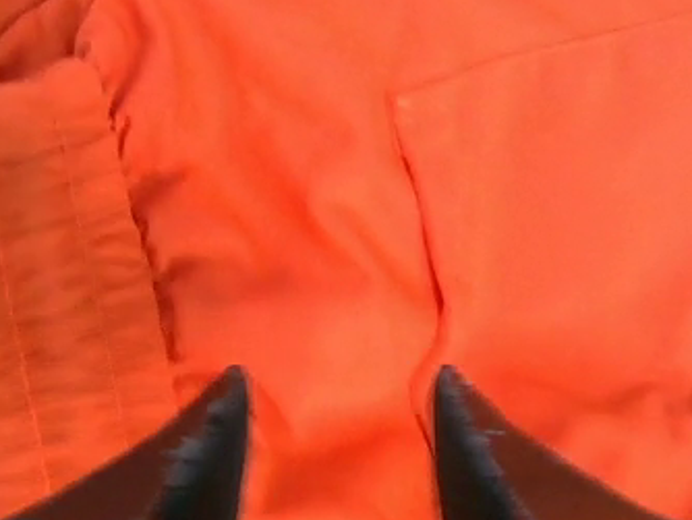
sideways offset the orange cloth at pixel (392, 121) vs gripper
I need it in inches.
right by 0.6 in
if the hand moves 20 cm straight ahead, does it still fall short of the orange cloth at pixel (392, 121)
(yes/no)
no
